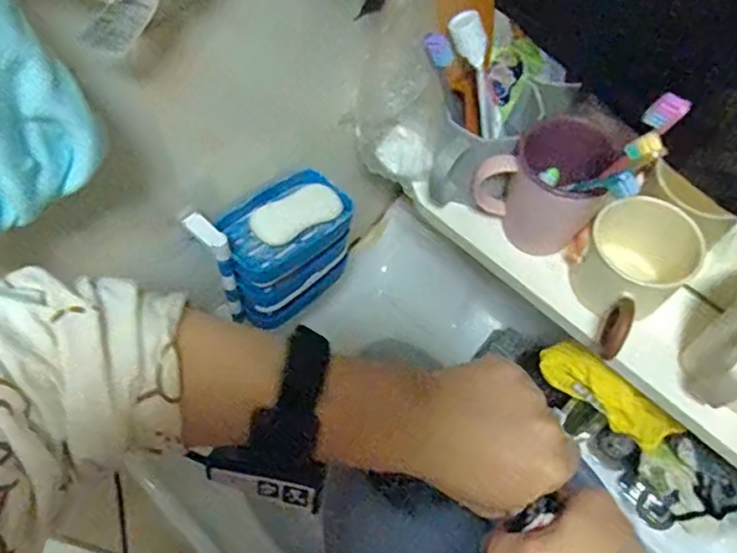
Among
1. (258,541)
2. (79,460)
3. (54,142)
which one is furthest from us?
(258,541)

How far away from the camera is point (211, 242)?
49.0 cm

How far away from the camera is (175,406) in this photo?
29.7 centimetres

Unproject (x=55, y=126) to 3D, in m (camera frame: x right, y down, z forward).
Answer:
(-0.155, -0.074, 0.297)

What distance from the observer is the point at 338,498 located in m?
0.668

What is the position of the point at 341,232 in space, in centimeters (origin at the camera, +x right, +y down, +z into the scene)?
(-2.6, -4.2, 58.6)

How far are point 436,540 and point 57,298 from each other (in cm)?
53.6

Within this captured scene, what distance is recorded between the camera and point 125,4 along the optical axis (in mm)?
313

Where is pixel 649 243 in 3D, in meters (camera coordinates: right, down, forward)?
(0.260, -0.031, 0.579)

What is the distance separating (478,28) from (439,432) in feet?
1.035

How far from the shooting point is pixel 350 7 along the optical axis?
1.655ft

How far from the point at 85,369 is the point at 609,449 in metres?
0.630

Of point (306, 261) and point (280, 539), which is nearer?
point (306, 261)

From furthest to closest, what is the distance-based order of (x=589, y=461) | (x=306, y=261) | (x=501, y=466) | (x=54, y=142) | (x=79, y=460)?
(x=589, y=461) > (x=306, y=261) > (x=501, y=466) > (x=54, y=142) > (x=79, y=460)

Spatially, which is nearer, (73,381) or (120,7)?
(73,381)

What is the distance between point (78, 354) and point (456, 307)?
1.905 ft

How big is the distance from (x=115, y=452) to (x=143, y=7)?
0.230 m

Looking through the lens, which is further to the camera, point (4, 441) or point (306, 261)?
point (306, 261)

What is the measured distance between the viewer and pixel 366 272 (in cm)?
81.8

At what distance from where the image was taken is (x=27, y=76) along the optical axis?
0.268 meters

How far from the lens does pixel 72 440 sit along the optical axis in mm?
271

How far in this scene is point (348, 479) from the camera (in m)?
0.673

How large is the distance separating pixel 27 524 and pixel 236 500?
406mm
